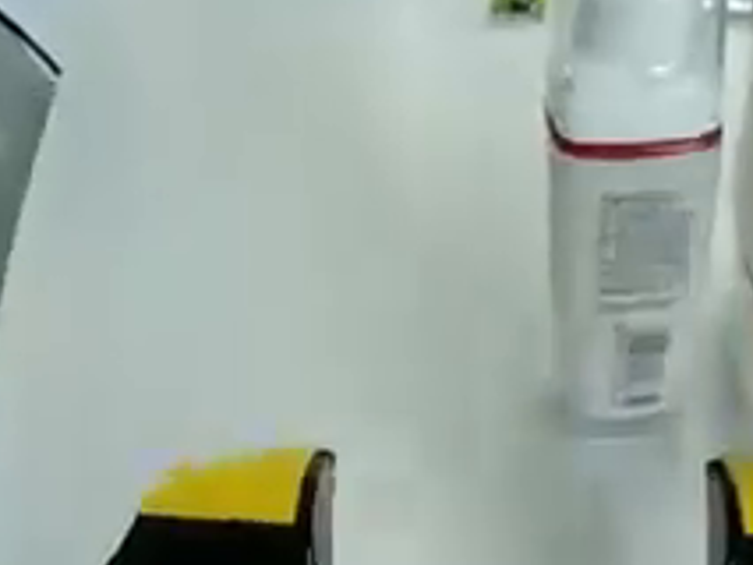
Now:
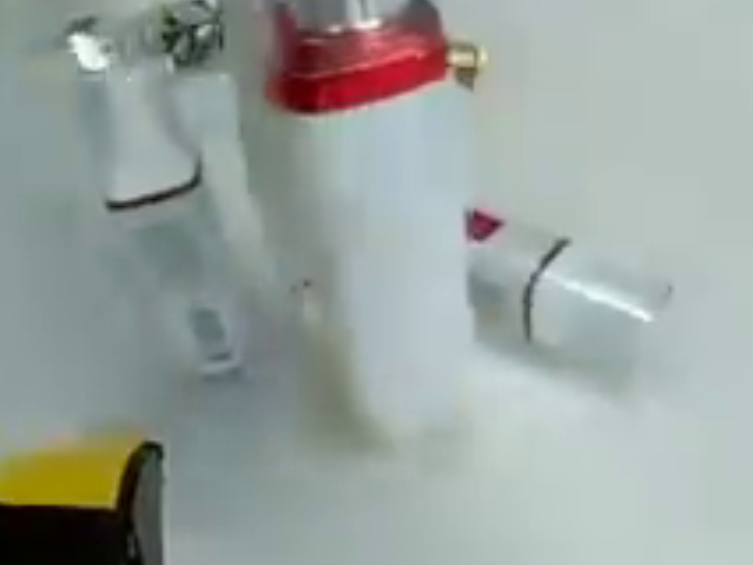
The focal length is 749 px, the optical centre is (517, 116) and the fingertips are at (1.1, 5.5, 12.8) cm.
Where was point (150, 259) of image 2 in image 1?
[596, 245]
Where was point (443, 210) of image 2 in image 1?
out of view
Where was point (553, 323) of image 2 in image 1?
out of view
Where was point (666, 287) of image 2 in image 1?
out of view
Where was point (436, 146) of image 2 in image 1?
out of view
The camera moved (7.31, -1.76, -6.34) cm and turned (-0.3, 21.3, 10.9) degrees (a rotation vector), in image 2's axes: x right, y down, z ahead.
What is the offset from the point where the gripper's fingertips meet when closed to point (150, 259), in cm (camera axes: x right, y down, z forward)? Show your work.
Match in image 1: (596, 245)
Lens distortion: too large to triangulate
Depth by eye ≈ 18.8 cm
Right of the camera ≈ -10.2 cm
Down from the camera ≈ 4.0 cm
From the fingertips = (right, down, depth) − fingertips = (-10.2, 4.0, 18.8) − (1.1, 5.5, 12.8) = (-11.3, -1.5, 6.0) cm
If I closed now, would that point be between the fingertips? no
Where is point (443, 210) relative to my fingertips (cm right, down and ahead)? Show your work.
Match in image 1: out of view, so can't triangulate
Depth by eye ≈ 17.2 cm
Right of the camera = (x − centre x) × depth ÷ focal length = (443 − 517) × 17.2 ÷ 749 = -1.7 cm
Down from the camera = (y − centre y) × depth ÷ focal length = (210 − 116) × 17.2 ÷ 749 = 2.2 cm
From the fingertips = (right, down, depth) − fingertips = (-1.7, 2.2, 17.2) − (1.1, 5.5, 12.8) = (-2.8, -3.3, 4.4) cm
If I closed now, would that point be between the fingertips? no
